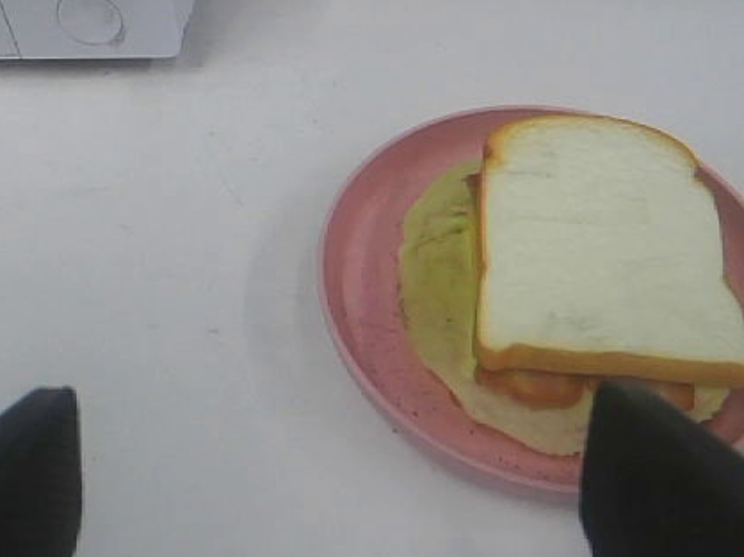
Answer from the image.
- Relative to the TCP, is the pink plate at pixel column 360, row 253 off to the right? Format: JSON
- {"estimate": true}
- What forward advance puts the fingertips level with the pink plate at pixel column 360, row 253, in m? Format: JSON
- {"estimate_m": 0.300}
